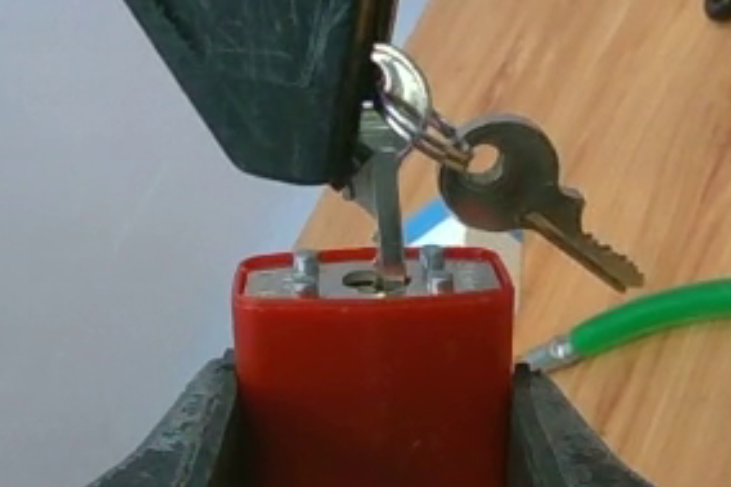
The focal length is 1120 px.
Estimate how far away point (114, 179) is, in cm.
64.9
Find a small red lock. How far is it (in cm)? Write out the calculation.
Position in the image: (374, 369)
Edges: (240, 386), (508, 386)
Size in pixels = 508 - 240 = 268 px
Physical size ≈ 3.1 cm
Distance = focal length · physical size / size in pixels = 1120 · 3.1 / 268 = 13.0 cm
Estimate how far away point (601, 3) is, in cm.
52.6
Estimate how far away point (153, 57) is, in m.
0.658
